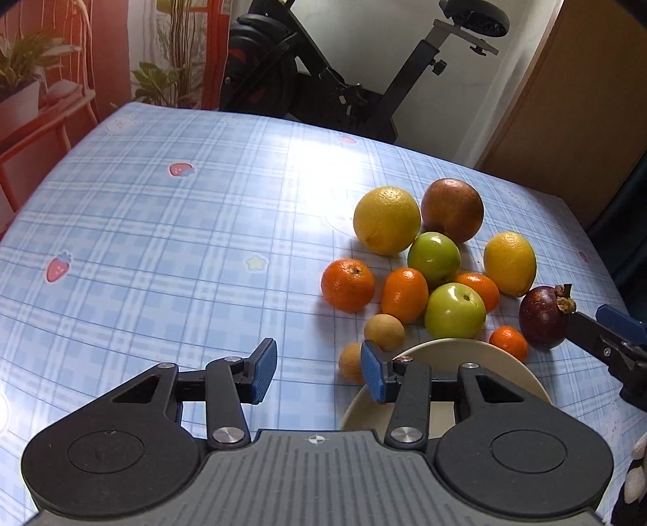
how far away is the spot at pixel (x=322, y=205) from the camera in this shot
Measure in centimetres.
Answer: 29.2 cm.
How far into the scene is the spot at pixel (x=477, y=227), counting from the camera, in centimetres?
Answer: 27.5 cm.
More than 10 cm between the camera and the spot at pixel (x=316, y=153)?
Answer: Yes.
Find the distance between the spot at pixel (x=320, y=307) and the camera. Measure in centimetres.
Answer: 22.4 cm.
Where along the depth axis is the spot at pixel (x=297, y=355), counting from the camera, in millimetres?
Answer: 198 mm.
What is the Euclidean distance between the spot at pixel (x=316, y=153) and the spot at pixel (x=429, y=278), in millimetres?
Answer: 215 mm.
